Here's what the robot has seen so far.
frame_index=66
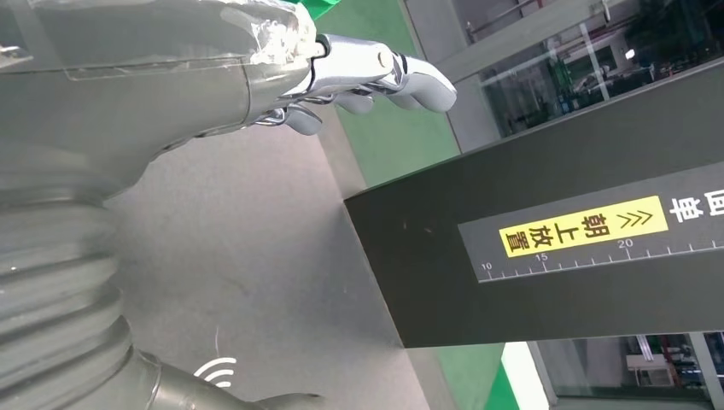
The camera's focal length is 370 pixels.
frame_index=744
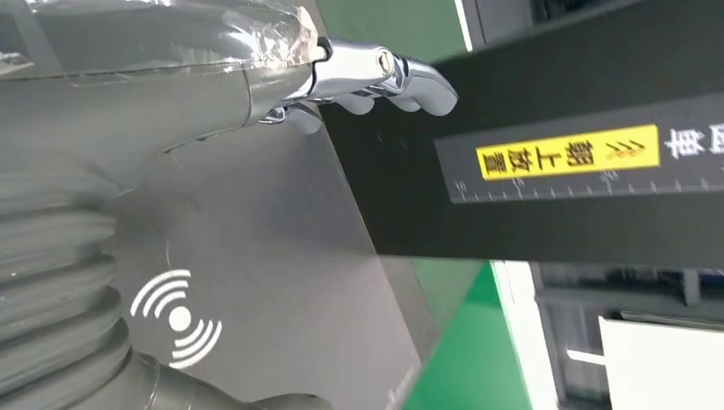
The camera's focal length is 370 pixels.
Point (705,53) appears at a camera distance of 15 cm.
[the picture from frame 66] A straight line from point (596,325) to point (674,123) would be 13 cm long.
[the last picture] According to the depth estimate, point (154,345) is 19 cm from the camera.
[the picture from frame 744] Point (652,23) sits 16 cm from the camera.
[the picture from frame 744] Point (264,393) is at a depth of 24 cm.
